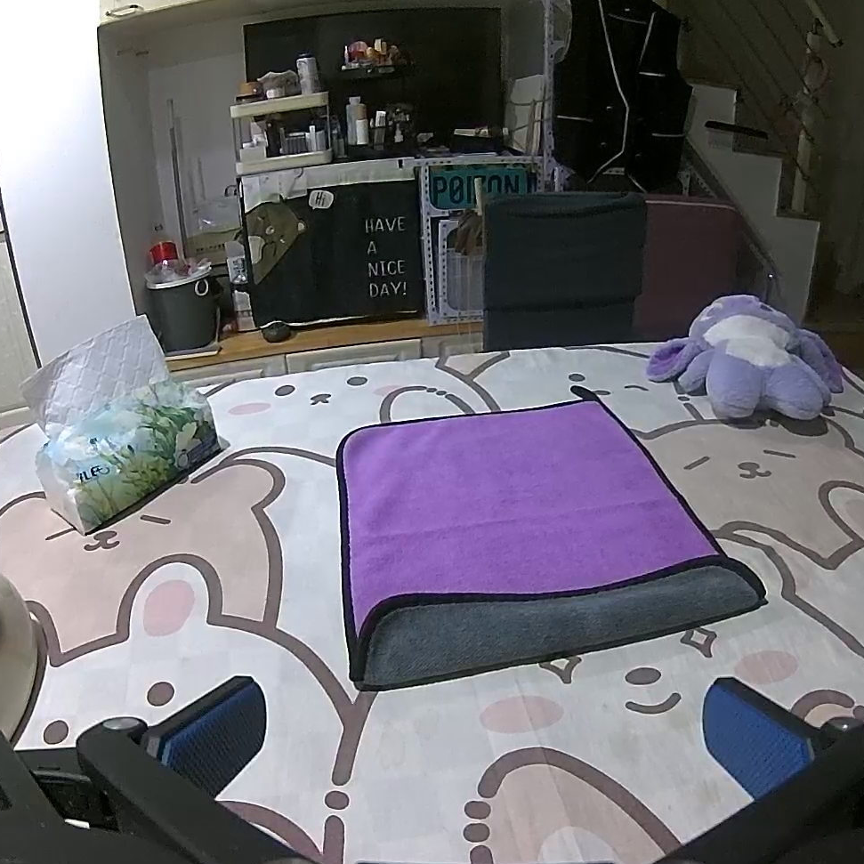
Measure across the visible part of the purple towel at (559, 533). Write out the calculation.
Physical size ≈ 29.6 cm
Edges: (343, 561), (693, 516)
Size in pixels = √((693 − 343)² + (561 − 516)²) = 353 px
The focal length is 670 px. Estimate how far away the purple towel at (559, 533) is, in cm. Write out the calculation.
Distance = focal length × physical size ÷ size in pixels = 670 × 29.6 ÷ 353 = 56.2 cm
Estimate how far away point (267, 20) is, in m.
1.818
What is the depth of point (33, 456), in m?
0.663
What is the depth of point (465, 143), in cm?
219.0
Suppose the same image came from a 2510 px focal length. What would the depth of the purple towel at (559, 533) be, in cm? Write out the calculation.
Distance = focal length × physical size ÷ size in pixels = 2510 × 29.6 ÷ 353 = 210.5 cm
